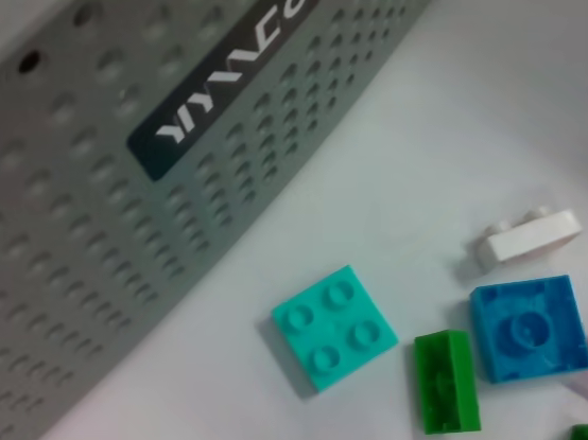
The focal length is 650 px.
Operator: Tell me if the blue block @ x=526, y=320 is wider than 3 in.
a. Yes
b. No
Robot: b.
